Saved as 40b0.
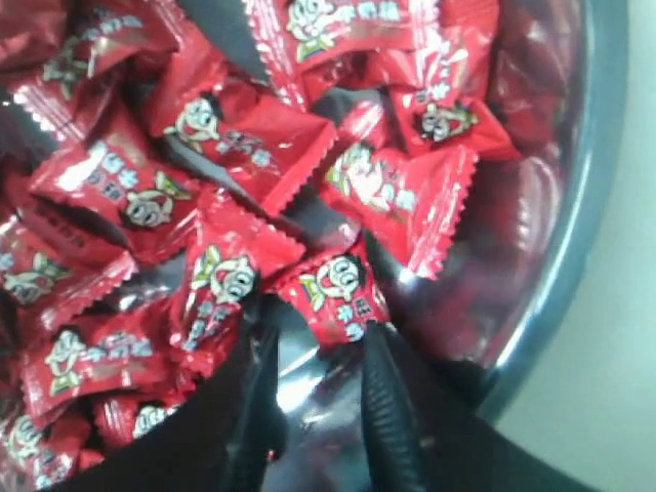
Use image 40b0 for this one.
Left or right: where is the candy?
left

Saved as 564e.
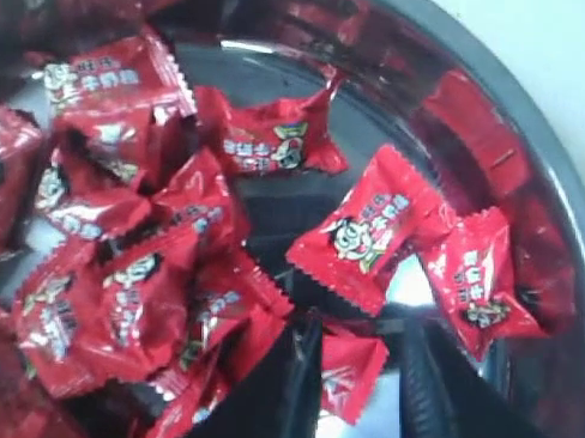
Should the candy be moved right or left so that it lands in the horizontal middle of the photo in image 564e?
left

